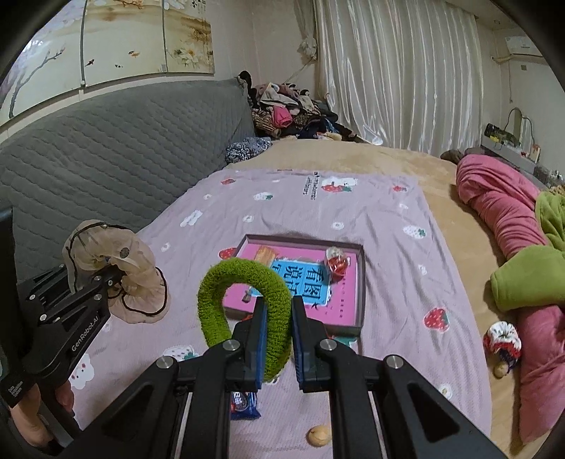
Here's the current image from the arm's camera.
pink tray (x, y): (347, 311)
